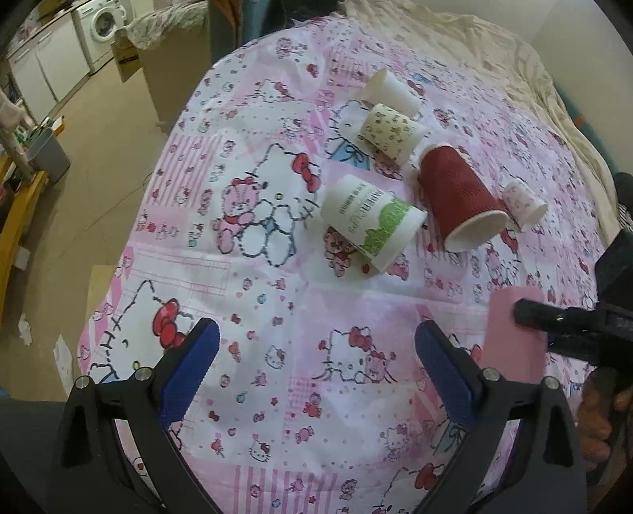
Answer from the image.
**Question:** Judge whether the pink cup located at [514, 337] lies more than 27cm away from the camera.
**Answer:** no

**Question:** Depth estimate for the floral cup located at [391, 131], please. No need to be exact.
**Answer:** 26cm

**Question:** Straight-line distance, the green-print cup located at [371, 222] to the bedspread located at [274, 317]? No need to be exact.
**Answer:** 11cm

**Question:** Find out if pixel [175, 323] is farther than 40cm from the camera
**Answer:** no

